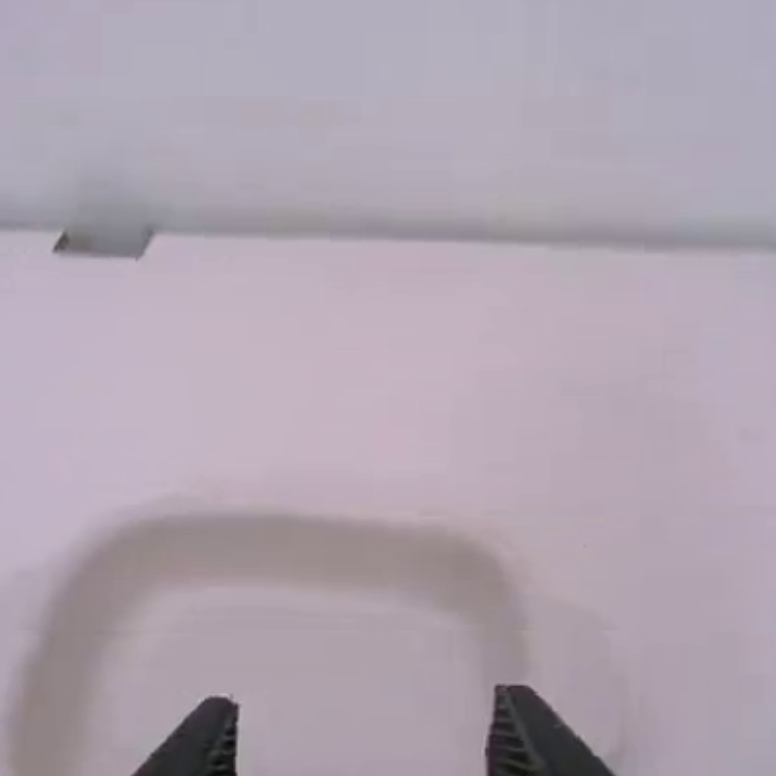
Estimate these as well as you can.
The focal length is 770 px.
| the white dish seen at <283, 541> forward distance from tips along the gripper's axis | 8.4 in |
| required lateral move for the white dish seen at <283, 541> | Left |
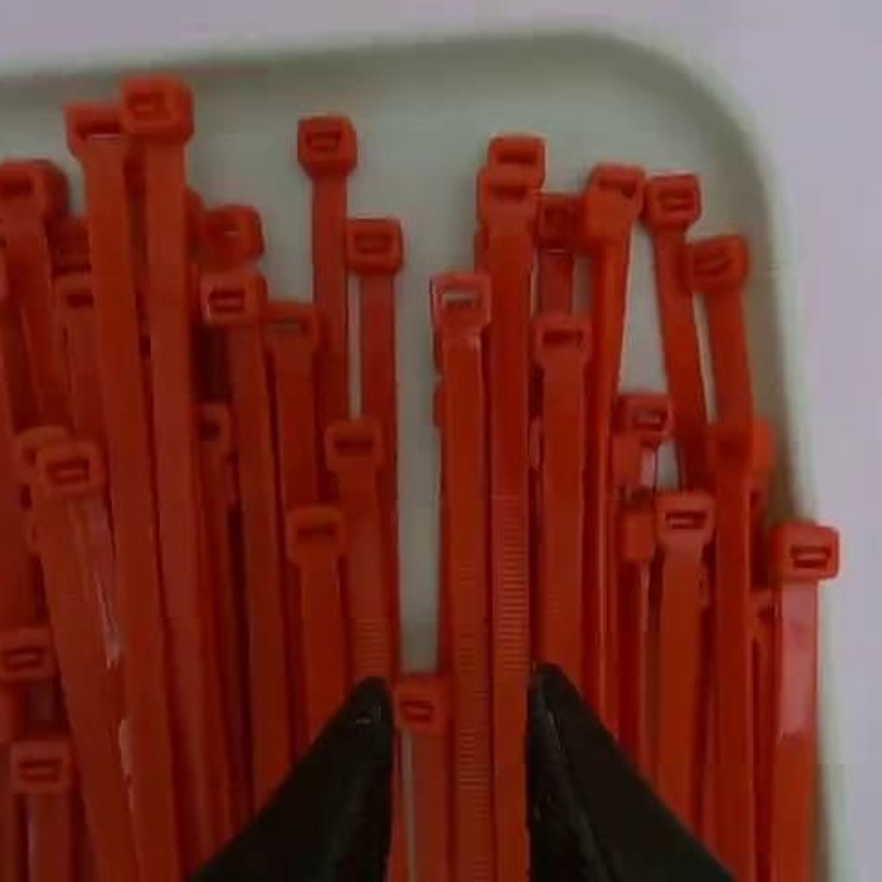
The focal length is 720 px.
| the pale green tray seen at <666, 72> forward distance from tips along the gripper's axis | 2.5 in |
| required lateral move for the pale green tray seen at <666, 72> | Right |
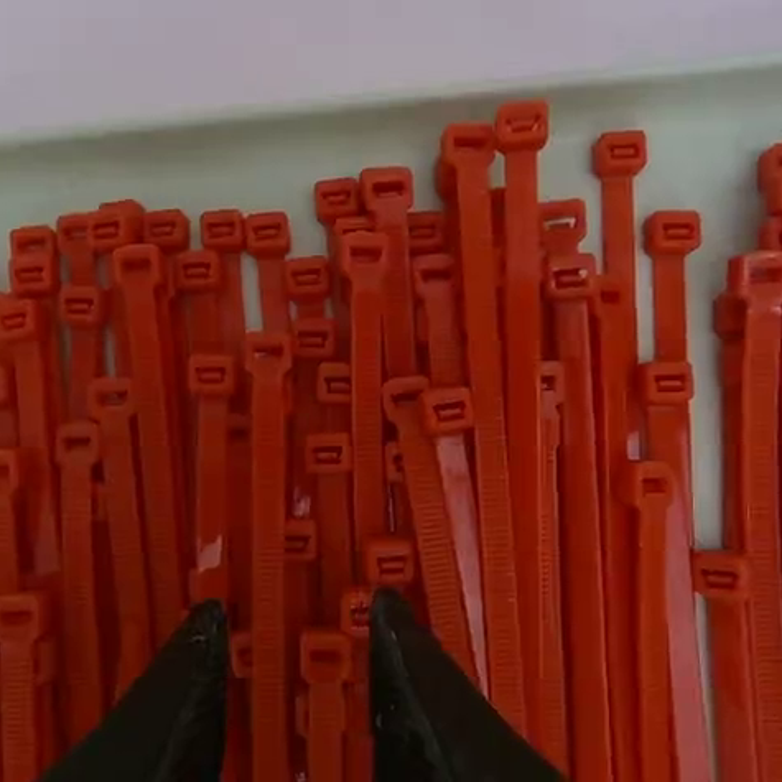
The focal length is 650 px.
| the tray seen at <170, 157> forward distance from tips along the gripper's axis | 3.0 in |
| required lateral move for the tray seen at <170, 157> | Left |
